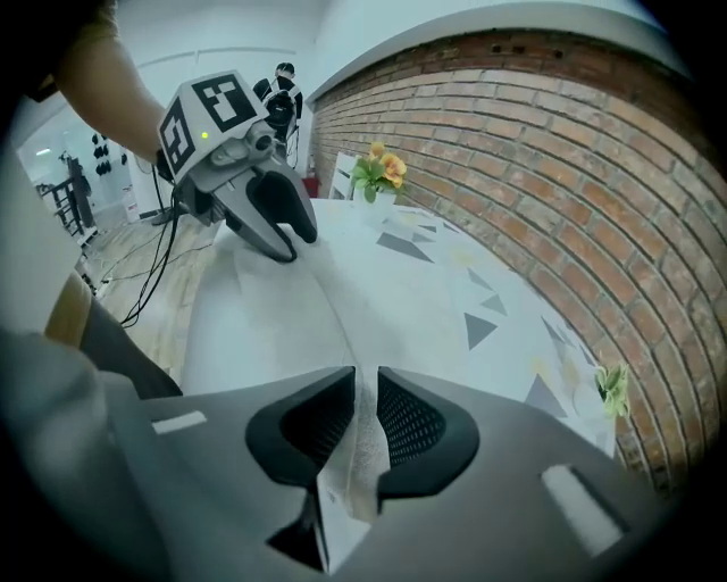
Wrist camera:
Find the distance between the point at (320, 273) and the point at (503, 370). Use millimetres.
240 mm
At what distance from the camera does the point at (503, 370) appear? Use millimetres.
148 mm
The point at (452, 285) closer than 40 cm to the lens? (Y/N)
Y
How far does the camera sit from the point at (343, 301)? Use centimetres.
17.5 cm
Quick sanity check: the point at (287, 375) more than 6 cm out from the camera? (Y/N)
Y
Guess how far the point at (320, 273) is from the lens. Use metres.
0.200 m
